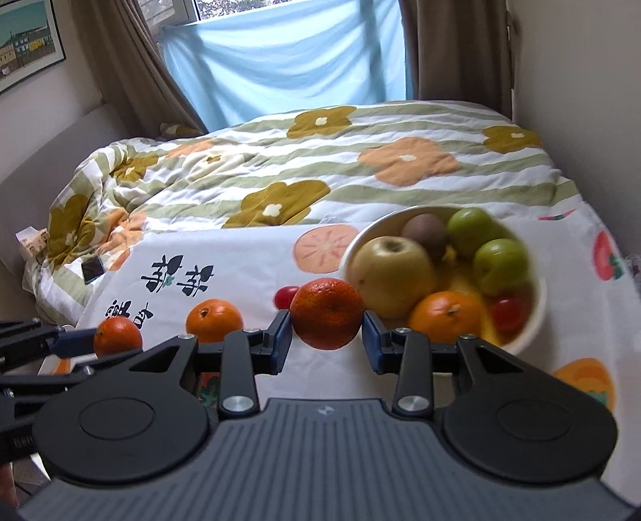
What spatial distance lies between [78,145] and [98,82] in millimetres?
513

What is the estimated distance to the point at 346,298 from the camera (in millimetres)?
133

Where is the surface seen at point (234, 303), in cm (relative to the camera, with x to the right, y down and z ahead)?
(-10.1, 6.3, 32.0)

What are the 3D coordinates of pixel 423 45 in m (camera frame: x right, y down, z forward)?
(0.444, -0.916, 1.070)

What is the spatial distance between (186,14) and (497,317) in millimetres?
1863

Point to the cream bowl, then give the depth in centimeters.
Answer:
[533, 317], 20.8 centimeters

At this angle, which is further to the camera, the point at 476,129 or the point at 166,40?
the point at 166,40

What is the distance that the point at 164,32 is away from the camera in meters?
1.180

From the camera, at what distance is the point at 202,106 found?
1.529 m

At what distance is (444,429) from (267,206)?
77.7 centimetres

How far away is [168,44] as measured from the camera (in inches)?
48.79

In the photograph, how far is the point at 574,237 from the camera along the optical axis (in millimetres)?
279

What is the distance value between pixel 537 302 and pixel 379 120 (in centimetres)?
98.6

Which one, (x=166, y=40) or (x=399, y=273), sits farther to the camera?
(x=166, y=40)

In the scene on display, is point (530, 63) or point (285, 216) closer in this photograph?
point (285, 216)

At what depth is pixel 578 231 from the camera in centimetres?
27.9

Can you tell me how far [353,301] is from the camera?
13.4cm

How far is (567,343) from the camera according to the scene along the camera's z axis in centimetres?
20.3
